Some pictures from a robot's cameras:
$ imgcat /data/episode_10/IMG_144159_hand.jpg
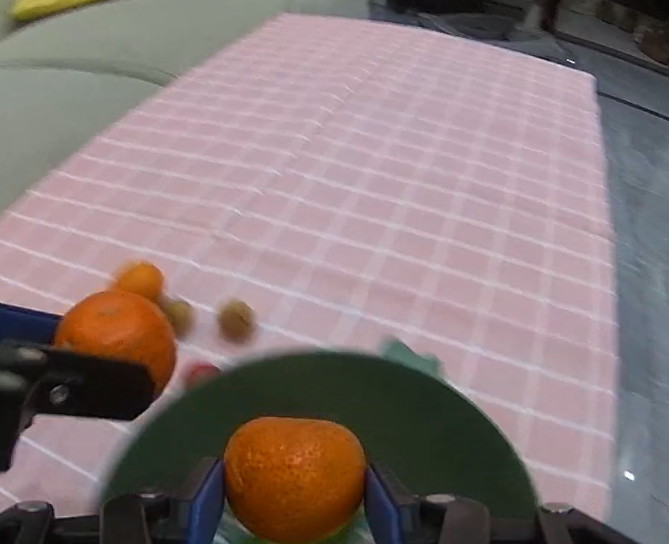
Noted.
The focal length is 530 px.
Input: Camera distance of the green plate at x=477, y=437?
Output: About 23.5 cm
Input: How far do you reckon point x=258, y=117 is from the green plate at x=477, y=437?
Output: About 48.5 cm
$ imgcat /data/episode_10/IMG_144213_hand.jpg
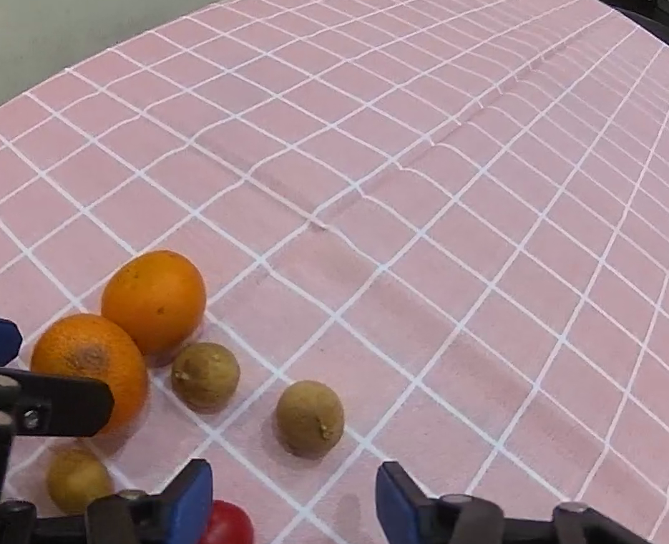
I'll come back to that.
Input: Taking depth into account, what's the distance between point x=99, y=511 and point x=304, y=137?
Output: About 26.3 cm
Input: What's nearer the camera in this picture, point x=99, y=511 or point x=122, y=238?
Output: Point x=99, y=511
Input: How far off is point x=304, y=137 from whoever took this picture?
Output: About 31.5 cm
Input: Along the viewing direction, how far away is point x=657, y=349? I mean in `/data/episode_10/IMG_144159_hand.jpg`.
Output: About 91.2 cm
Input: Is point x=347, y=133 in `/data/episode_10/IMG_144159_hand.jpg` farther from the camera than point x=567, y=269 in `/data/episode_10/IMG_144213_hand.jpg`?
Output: Yes
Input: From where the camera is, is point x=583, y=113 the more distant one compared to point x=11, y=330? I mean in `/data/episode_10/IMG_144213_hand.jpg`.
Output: Yes
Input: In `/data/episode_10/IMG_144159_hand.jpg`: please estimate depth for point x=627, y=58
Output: About 244.0 cm
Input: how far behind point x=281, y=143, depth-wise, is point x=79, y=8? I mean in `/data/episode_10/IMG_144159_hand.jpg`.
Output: About 47.0 cm
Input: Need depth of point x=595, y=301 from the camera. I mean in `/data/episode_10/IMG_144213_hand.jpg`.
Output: About 27.6 cm
